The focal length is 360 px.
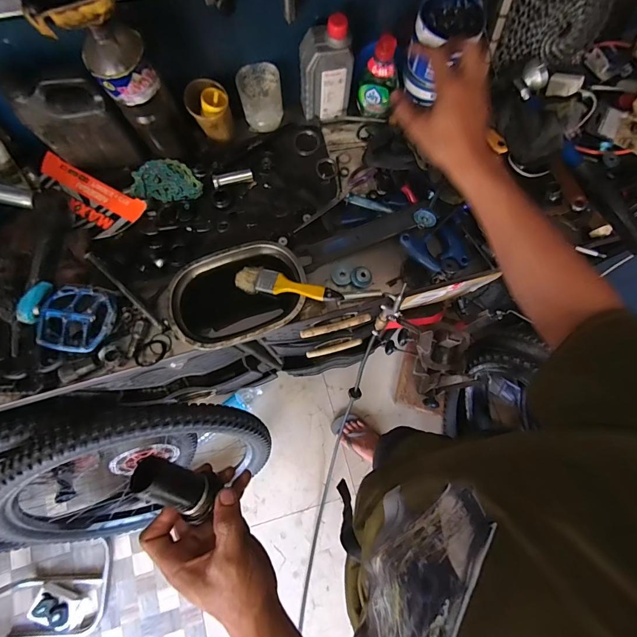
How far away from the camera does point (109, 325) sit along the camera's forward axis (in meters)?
0.577

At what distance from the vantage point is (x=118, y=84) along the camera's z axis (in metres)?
0.469

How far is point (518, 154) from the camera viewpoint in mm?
585

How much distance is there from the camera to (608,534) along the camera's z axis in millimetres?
168

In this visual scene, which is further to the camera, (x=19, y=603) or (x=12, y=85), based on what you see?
(x=19, y=603)

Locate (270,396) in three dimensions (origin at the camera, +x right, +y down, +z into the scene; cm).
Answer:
(-17.7, 28.8, 137.2)

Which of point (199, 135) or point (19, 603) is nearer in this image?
point (199, 135)

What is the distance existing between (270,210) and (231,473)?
1.432 feet

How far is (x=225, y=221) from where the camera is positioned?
0.639 metres

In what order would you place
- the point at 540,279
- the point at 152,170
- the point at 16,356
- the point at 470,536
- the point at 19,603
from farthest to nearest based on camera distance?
the point at 19,603 → the point at 152,170 → the point at 16,356 → the point at 540,279 → the point at 470,536

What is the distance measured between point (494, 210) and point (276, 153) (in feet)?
1.358

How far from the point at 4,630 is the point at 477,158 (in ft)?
6.148

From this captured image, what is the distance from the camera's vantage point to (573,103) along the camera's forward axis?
60.5 centimetres

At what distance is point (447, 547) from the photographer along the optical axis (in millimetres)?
258

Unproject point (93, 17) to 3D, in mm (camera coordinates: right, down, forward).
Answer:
(-233, -313, 378)

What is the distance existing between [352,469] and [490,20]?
1264 mm

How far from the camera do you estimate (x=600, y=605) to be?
15.5cm

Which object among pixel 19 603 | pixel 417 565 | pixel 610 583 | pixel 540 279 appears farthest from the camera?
pixel 19 603

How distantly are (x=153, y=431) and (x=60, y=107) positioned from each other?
617 mm

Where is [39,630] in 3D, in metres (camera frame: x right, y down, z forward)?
(-0.887, 0.995, 1.228)

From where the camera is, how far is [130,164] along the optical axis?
63.9 centimetres

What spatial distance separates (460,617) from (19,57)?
718mm

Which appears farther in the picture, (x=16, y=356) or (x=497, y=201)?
(x=16, y=356)
